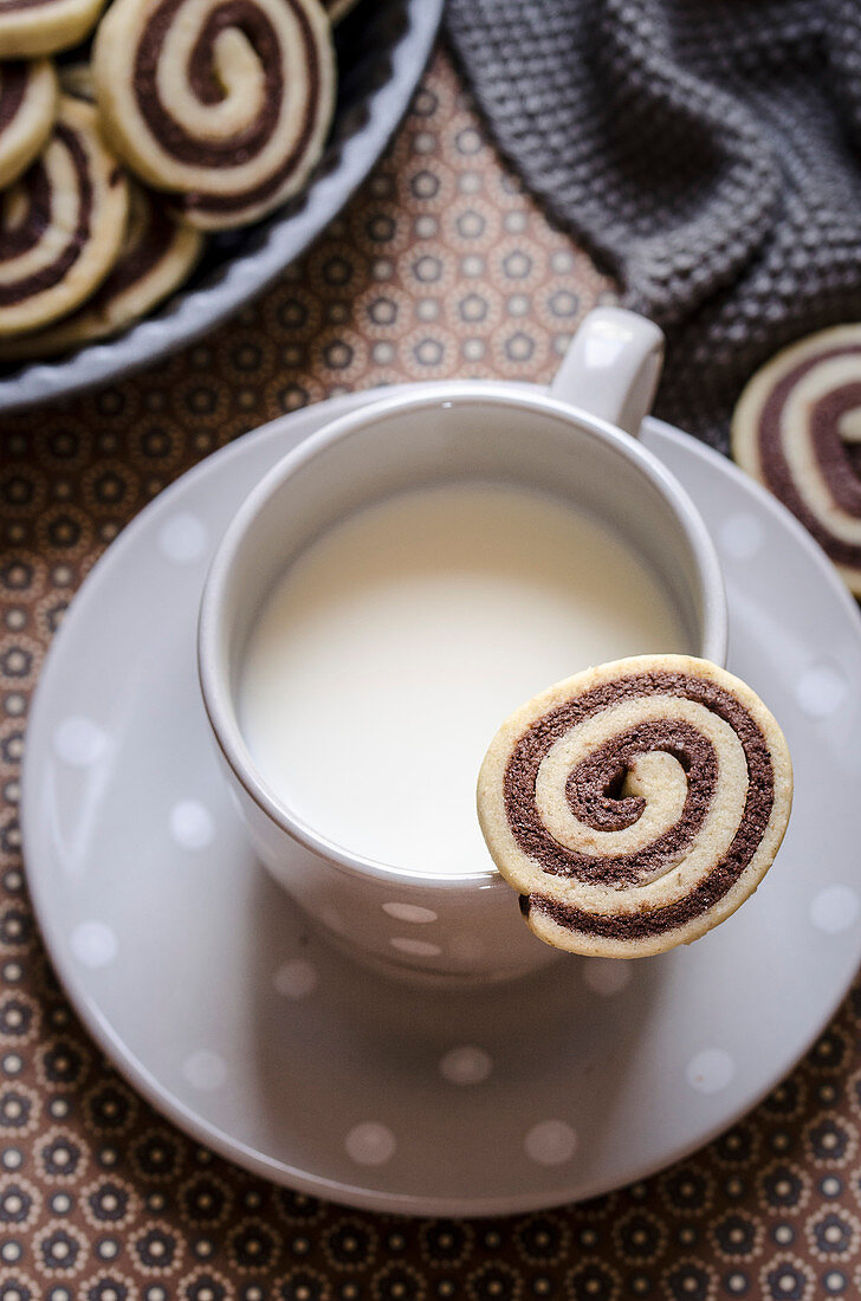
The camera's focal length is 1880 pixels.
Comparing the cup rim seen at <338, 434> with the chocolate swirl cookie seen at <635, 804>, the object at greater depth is the cup rim.
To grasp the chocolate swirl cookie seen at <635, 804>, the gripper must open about 4.7 centimetres.
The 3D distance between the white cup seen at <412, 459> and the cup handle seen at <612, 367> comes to 4.2 centimetres.
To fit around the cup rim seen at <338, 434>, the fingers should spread 8.5 centimetres.
